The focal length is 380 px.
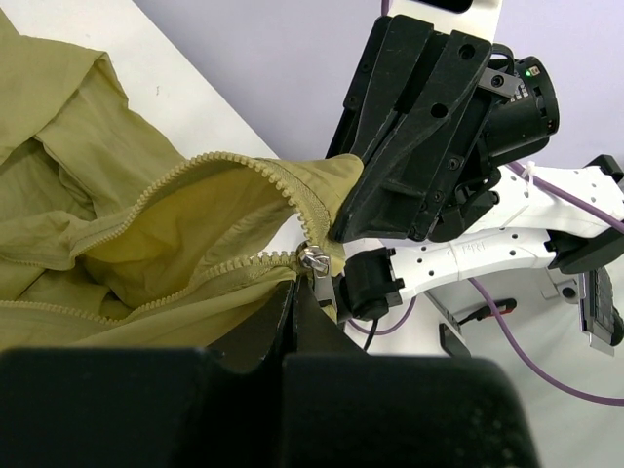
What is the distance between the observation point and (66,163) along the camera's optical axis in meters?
0.348

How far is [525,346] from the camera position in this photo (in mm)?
1187

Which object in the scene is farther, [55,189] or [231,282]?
[55,189]

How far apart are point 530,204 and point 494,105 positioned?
20.9cm

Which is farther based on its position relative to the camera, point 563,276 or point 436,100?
point 563,276

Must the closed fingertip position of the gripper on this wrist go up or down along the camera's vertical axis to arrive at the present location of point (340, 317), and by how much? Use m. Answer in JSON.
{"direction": "down", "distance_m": 0.099}

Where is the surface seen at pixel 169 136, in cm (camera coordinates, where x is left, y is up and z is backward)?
(19.2, 13.5, -51.6)

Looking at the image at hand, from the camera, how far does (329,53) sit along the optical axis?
60.6 cm

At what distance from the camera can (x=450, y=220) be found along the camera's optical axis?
1.033 ft

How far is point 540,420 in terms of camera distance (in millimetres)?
1428

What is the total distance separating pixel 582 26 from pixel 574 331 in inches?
35.66

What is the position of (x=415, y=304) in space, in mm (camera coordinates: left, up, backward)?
(-256, -166, -928)

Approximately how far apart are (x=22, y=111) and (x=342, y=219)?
34.9 centimetres

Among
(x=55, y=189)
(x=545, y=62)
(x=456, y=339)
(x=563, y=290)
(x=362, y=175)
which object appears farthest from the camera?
(x=456, y=339)

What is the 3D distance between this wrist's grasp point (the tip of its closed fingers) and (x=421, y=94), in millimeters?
98

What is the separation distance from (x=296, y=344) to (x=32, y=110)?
38.5cm

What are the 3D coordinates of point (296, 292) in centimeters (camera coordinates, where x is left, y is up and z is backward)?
(0.4, -1.8, -12.4)

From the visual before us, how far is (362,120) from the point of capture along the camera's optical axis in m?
0.164

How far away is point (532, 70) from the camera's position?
24.2cm

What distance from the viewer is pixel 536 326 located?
1.123 m

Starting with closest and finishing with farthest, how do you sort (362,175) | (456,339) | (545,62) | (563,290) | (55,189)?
(362,175) < (55,189) < (545,62) < (563,290) < (456,339)

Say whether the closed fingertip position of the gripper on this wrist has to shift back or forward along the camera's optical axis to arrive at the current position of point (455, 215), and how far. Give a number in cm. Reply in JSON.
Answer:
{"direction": "forward", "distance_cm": 16.1}

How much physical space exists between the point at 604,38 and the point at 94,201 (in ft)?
2.272

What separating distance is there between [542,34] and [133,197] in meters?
0.594

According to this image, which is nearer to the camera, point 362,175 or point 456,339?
point 362,175

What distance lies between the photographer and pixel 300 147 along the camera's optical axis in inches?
28.50

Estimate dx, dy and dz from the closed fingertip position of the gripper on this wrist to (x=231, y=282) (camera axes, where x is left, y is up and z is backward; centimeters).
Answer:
(2.6, -0.1, -0.4)
